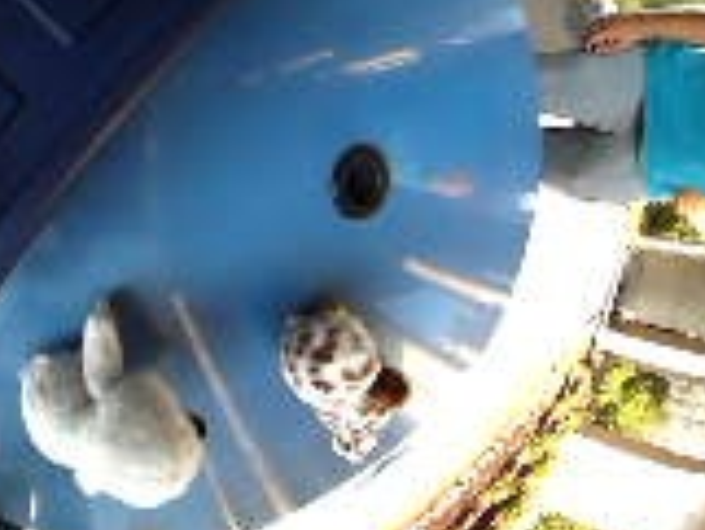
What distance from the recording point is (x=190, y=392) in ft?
0.893

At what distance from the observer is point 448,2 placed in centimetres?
33.8

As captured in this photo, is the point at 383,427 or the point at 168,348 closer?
the point at 168,348

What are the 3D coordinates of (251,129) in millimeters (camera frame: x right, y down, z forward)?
(-74, -100, 225)

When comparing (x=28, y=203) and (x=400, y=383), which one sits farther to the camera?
(x=400, y=383)

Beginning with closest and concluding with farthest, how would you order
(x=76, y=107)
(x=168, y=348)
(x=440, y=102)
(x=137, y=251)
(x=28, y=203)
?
(x=28, y=203)
(x=76, y=107)
(x=137, y=251)
(x=168, y=348)
(x=440, y=102)

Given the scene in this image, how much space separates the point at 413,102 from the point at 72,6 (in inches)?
13.11

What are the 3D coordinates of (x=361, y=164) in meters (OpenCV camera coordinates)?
(0.011, -0.092, 0.305)

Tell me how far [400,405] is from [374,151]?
22.8 centimetres

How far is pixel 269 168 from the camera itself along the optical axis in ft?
0.810

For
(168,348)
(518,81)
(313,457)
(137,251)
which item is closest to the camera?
(137,251)

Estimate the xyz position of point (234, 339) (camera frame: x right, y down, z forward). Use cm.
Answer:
(-9.8, 6.8, 28.2)

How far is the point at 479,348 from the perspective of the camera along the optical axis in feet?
2.198

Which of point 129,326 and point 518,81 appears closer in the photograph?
point 129,326

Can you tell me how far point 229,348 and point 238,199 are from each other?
13.3 cm

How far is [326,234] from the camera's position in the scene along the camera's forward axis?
308 millimetres

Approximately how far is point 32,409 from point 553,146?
1026mm

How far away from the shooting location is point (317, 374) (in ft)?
0.862

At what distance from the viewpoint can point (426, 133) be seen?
365mm

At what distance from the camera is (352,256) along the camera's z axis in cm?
34.2

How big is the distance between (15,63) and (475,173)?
1.704ft

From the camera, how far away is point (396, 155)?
0.340 metres

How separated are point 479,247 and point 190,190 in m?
0.448
